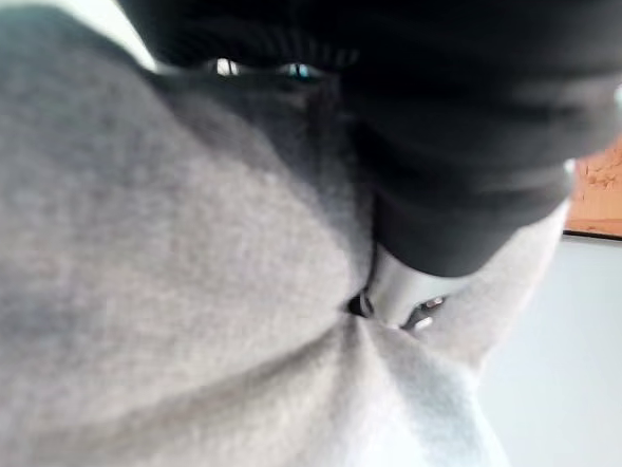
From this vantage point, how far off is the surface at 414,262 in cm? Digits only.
7.5
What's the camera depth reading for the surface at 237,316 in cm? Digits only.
6.6
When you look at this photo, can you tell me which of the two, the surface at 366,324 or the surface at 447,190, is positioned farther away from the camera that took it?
surface at 366,324
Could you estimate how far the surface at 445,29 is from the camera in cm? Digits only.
4.6
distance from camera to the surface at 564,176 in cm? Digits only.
6.1
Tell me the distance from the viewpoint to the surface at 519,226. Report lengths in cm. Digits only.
6.5
